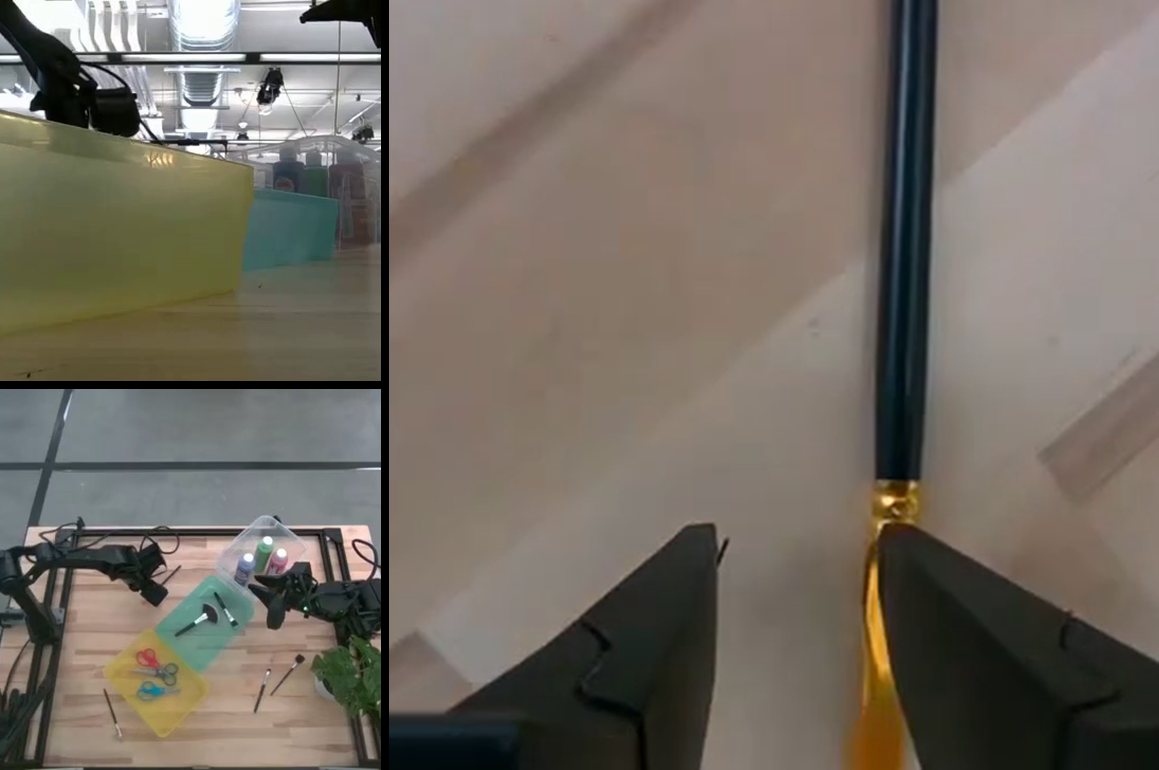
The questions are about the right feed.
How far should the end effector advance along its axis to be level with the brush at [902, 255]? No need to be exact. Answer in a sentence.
The axial distance from the jaws to the brush at [902, 255] is 1 in.
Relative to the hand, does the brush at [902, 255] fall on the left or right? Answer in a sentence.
For alignment with the brush at [902, 255], the direction of travel is right.
